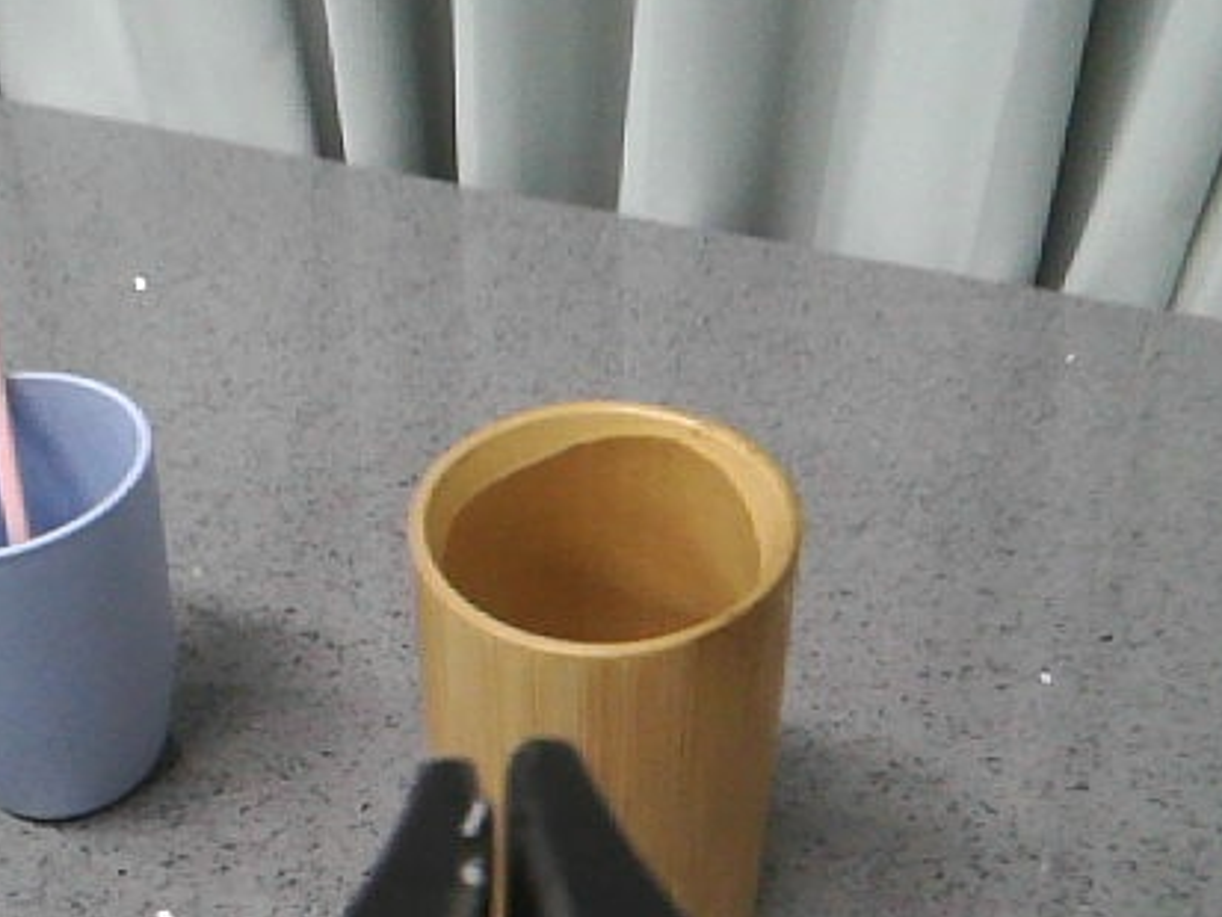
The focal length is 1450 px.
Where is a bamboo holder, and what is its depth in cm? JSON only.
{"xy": [605, 548], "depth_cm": 34.3}
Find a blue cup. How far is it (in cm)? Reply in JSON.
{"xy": [34, 646], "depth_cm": 34.7}
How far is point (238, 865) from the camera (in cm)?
38.5
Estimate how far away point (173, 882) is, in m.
0.382
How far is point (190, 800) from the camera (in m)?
0.403
